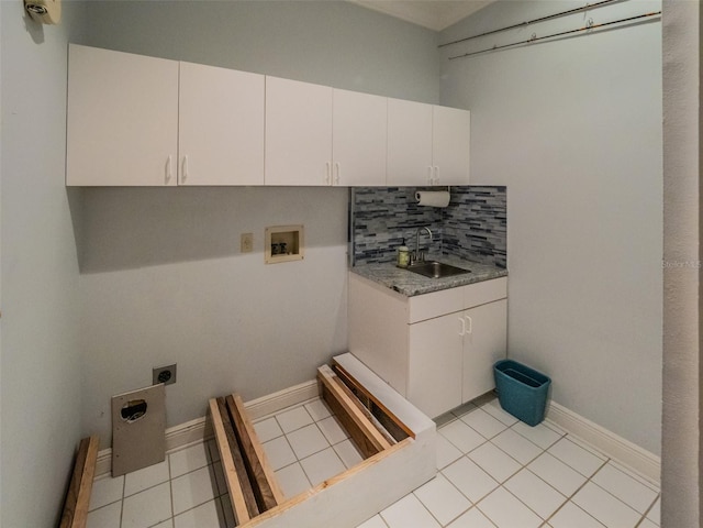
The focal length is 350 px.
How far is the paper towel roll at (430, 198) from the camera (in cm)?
261.5
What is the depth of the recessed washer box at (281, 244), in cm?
231.1
